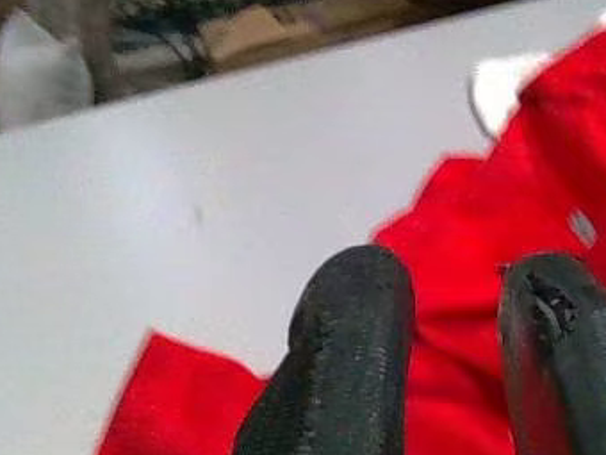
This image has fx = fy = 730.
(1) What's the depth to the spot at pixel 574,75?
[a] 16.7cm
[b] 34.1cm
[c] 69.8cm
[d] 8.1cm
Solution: b
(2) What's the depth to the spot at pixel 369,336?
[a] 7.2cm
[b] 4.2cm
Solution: a
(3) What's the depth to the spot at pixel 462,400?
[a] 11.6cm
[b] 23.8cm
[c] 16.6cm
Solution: b
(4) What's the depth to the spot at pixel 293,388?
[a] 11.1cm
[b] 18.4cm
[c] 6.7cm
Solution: c
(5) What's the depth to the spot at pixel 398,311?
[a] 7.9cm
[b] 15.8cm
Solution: a
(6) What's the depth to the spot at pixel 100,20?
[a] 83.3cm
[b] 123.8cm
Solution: b
